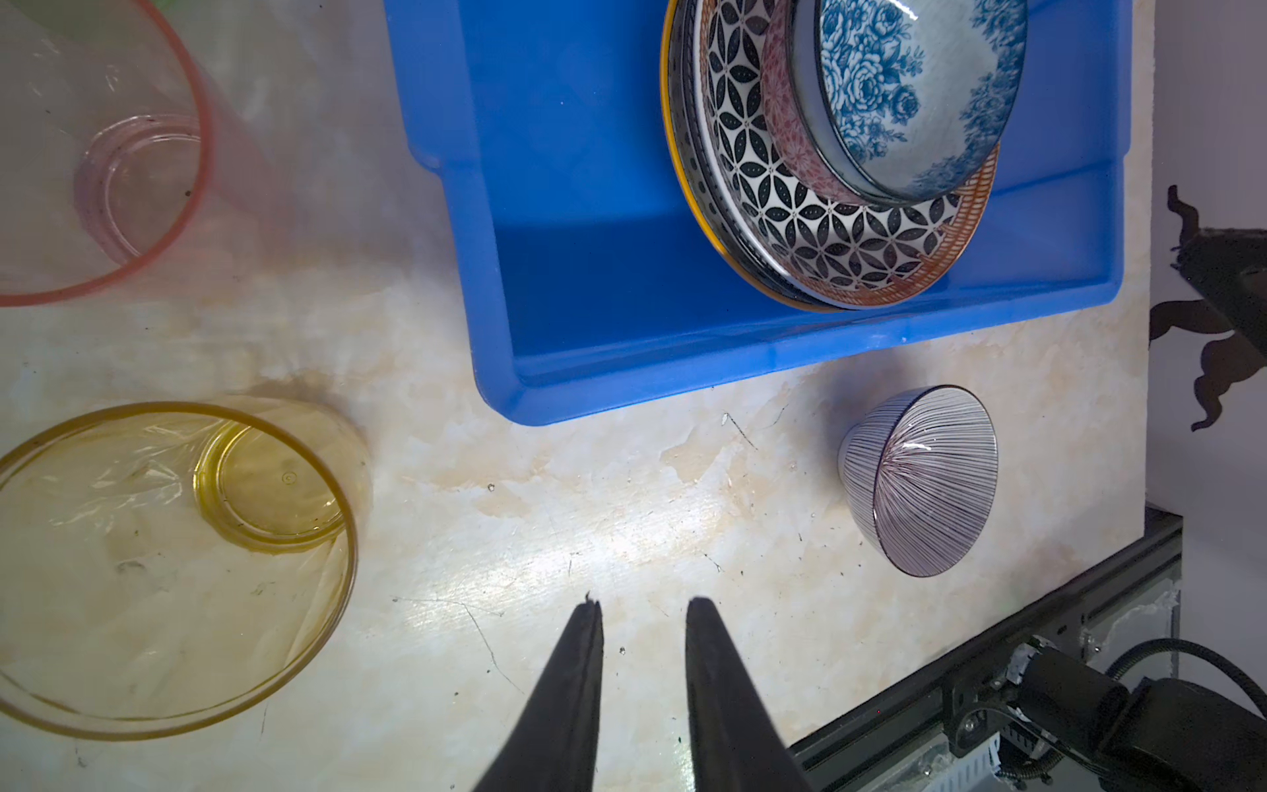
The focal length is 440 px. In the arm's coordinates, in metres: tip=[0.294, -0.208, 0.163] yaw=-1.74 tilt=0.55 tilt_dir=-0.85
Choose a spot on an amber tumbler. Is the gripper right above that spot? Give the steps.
Amber tumbler: pixel (172, 569)
Where the gripper would land: (531, 468)
Offset right in the image ~ -0.147 m
Offset up in the image ~ -0.026 m
Image right, in the arm's axes = (cos(yaw), sin(yaw)) = (cos(-1.74), sin(-1.74)) = (-0.168, -0.986)
Image up, in the arm's axes = (-sin(yaw), cos(yaw)) = (0.986, -0.168)
Move = offset right * image right + offset up * image up = -0.147 * (-0.168, -0.986) + (-0.026) * (0.986, -0.168) = (-0.001, 0.149) m
New position = tip + move = (0.294, -0.208) + (-0.001, 0.149) = (0.293, -0.059) m
Distance to move = sqrt((-0.001)**2 + 0.149**2) = 0.149 m
Lined up (within 0.02 m)? 0.149 >= 0.02, so no
